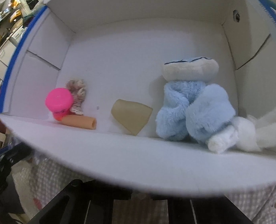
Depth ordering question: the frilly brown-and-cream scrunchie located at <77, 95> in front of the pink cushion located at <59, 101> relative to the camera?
No
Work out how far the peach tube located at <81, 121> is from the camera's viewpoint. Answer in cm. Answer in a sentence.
Measured from the camera, the peach tube located at <81, 121> is 13.5 cm away.
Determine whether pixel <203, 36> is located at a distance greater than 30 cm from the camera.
No
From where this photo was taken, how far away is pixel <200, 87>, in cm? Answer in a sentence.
Pixel <200, 87> lies at roughly 9.7 cm from the camera.
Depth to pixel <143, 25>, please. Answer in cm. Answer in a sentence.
The camera is separated from pixel <143, 25> by 16.4 cm.
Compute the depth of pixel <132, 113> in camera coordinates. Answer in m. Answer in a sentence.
The distance from the camera to pixel <132, 113> is 0.130 m.
